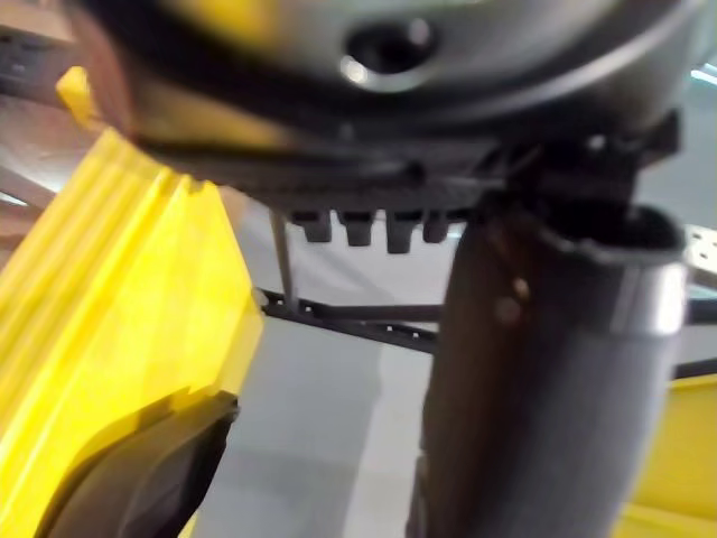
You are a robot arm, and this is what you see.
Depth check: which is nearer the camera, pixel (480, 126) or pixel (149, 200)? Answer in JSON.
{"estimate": "pixel (480, 126)"}
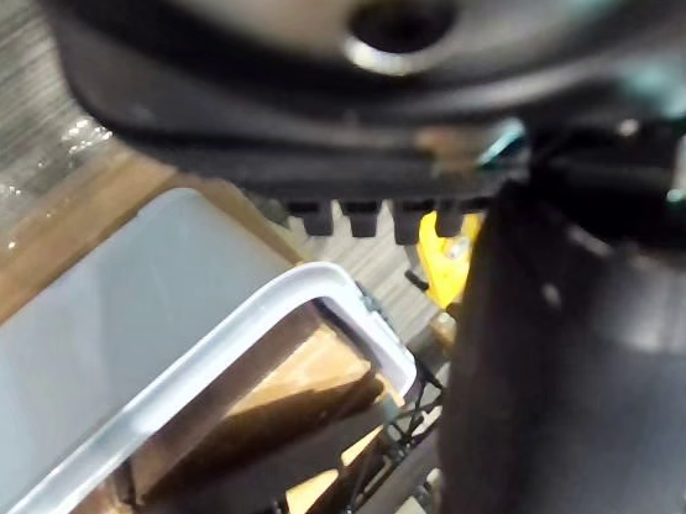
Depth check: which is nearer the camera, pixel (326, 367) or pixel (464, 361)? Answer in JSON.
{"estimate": "pixel (464, 361)"}
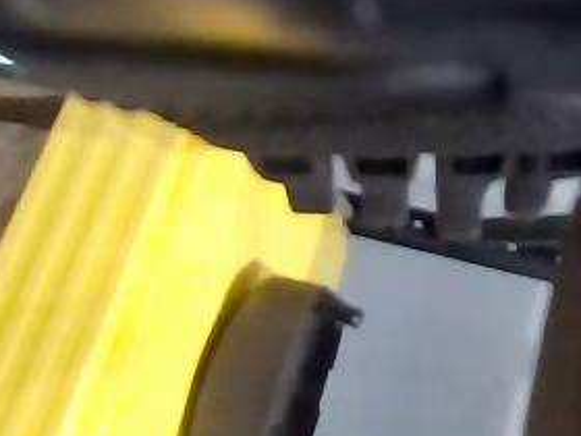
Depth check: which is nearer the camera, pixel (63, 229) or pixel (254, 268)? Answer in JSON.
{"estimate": "pixel (63, 229)"}
